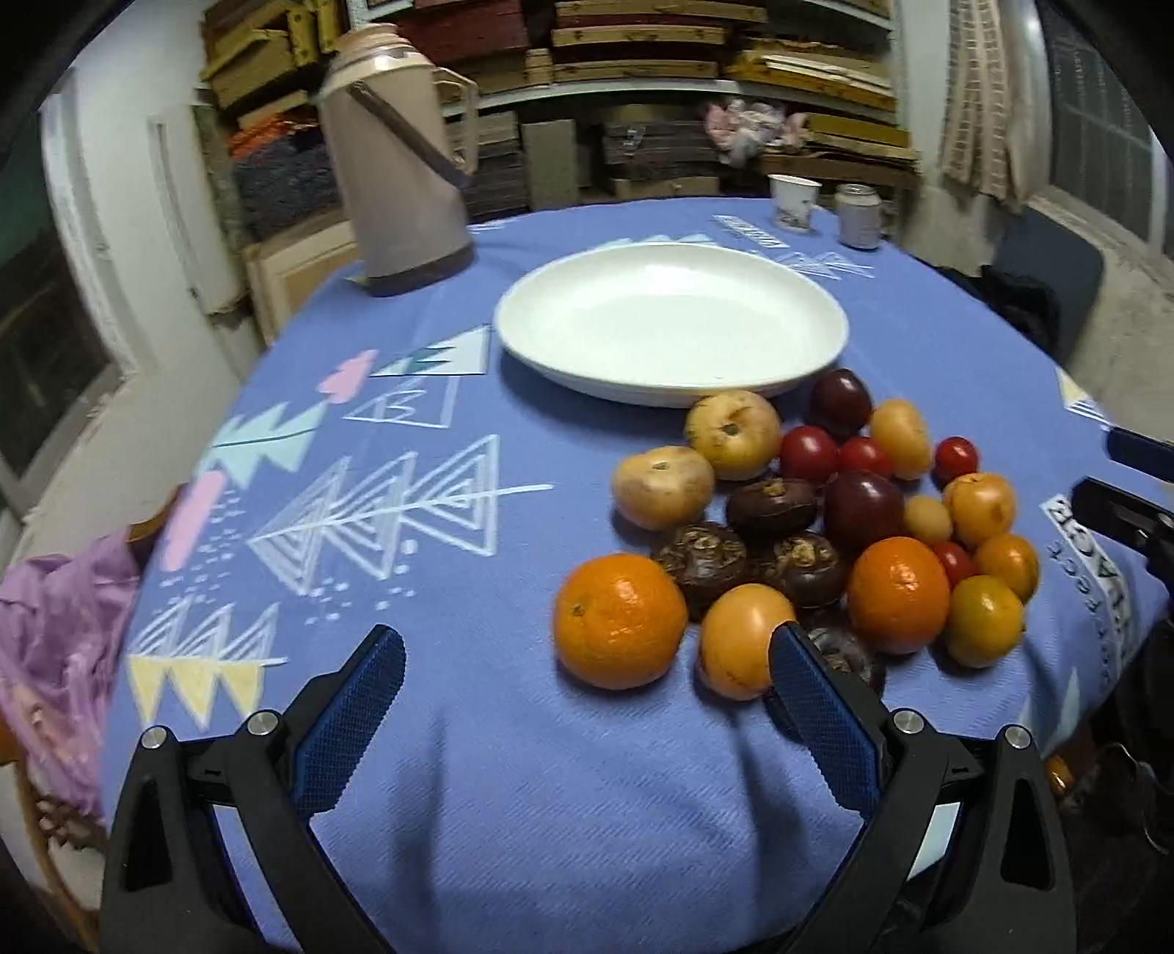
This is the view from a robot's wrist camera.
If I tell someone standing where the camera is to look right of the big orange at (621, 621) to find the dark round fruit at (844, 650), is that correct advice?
yes

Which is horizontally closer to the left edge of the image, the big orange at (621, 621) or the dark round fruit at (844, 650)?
the big orange

